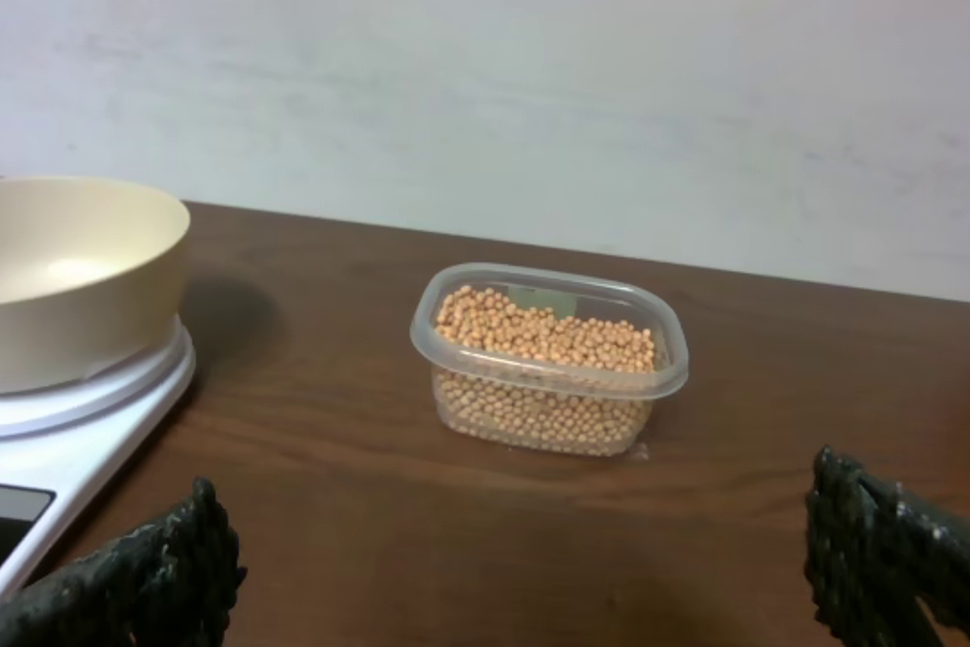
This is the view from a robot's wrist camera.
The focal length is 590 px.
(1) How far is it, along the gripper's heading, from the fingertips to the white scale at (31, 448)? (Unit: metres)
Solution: 0.157 metres.
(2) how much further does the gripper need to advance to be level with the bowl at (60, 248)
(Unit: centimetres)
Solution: 28.2 centimetres.
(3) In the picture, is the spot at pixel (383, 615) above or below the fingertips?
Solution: Below.
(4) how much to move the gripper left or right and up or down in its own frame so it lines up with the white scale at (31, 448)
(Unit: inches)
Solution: Left: 9.1 inches, down: 4.0 inches.
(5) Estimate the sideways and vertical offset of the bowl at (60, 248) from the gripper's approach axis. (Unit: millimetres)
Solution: Left: 286 millimetres, down: 41 millimetres.
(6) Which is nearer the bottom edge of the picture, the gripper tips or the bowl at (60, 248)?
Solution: The gripper tips.
